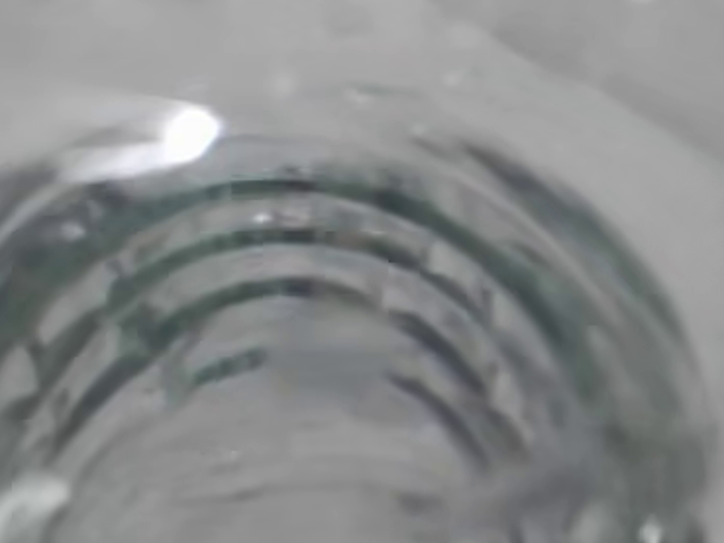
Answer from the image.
Q: If I'm looking through this camera, how far away is the spot at 693,332?
A: 37.6 cm
Q: The spot at 683,338 closer than 70 cm to the lens? Write 1 for yes and 0 for no.
A: 1
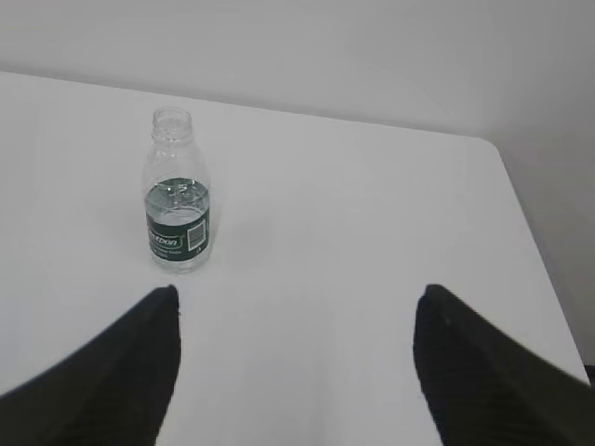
Q: If I'm looking through this camera, how far away is the bottle located at 178,194?
A: 39.0 cm
Q: The spot at 387,212 closer than 100 cm to the lens? Write 1 for yes and 0 for no.
A: 1
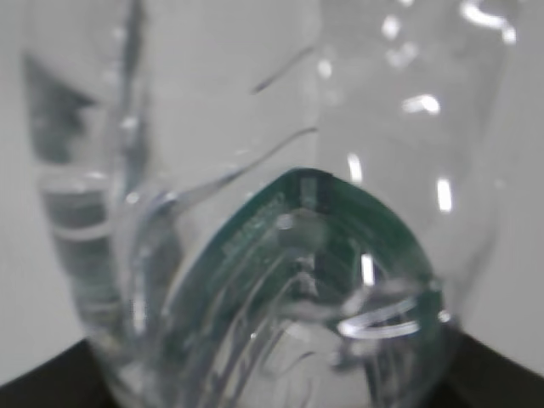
Q: If I'm looking through this camera, how far away is the spot at 16,284?
A: 35.9 cm
Q: The spot at 26,40 closer than 17 cm to the lens? Write 1 for yes and 0 for no.
A: 0
